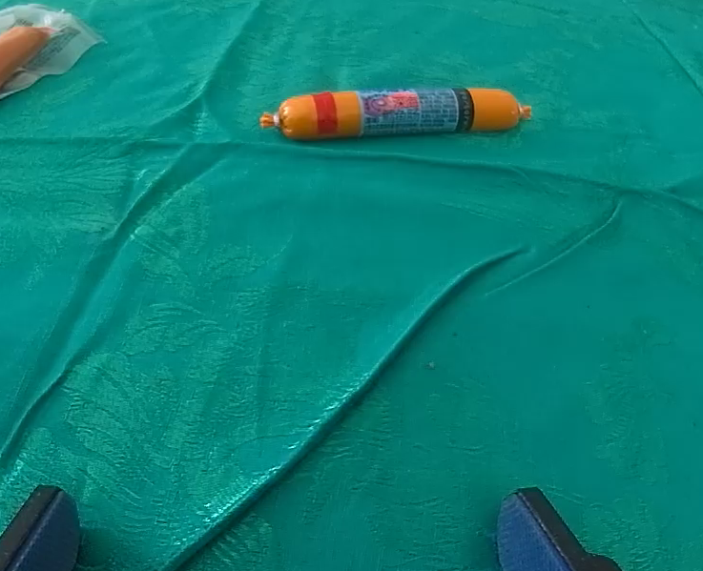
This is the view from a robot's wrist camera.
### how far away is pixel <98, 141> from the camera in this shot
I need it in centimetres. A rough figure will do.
20 cm

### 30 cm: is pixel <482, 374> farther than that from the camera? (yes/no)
no

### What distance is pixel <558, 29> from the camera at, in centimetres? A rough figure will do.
30 cm

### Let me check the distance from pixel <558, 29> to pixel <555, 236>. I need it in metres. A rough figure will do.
0.19 m

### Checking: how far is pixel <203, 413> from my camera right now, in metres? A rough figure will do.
0.13 m

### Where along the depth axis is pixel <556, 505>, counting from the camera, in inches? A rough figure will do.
5 in

